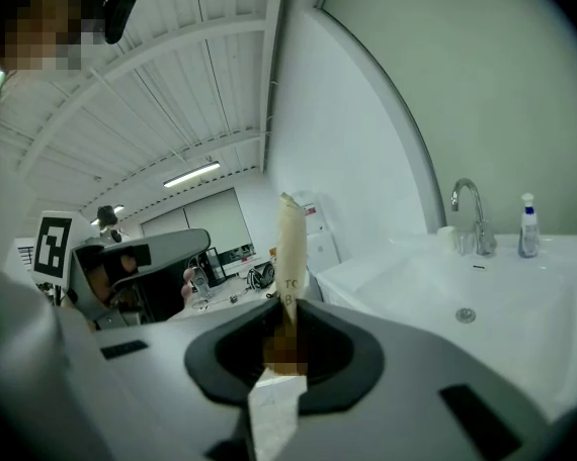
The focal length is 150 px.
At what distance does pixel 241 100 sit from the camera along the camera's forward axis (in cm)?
166.0

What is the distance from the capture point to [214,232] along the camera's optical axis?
4192 millimetres

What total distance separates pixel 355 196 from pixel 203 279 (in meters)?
3.11

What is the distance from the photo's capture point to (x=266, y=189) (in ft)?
14.20

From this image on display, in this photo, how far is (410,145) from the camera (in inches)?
20.34

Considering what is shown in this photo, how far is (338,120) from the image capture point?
824 mm

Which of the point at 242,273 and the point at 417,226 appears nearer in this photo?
the point at 417,226

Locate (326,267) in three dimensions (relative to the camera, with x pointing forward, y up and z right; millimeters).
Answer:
(1475, -370, 375)

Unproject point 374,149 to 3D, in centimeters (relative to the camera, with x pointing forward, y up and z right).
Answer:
(66.9, 42.2, 44.0)

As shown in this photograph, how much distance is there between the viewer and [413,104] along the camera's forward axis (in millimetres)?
457

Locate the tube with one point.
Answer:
[291,254]

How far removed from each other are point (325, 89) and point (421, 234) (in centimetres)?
105.2

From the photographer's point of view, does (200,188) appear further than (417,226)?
Yes

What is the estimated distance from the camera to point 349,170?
0.93 metres

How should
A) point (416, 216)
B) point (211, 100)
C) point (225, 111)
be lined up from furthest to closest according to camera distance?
point (225, 111) → point (211, 100) → point (416, 216)

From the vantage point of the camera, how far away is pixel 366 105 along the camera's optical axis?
575 millimetres

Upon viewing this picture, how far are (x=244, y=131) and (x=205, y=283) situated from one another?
9.938ft

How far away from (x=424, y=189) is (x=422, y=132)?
0.892 ft
